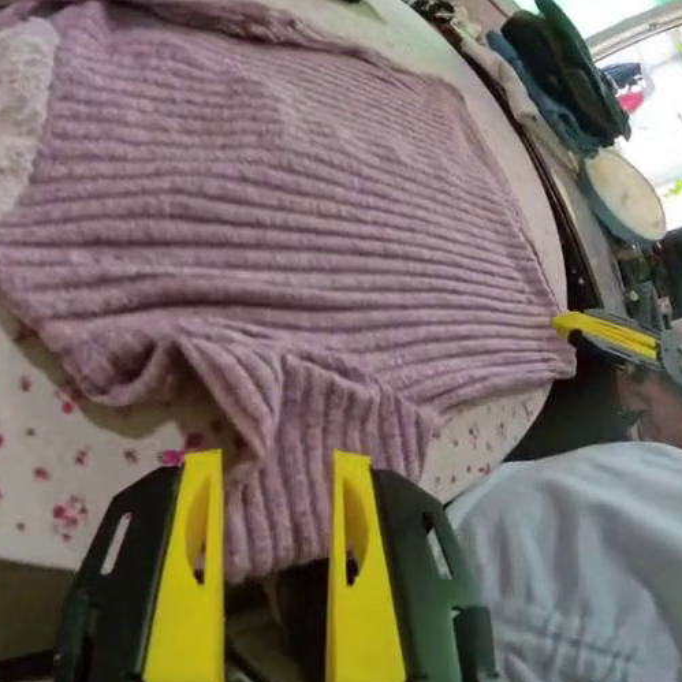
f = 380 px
Point (x=172, y=611) has a depth from the camera of two inches.
Along the camera's viewing axis, point (x=375, y=301) is twelve inches out.
From where the picture was taken, point (x=201, y=161) is about ten inches away.
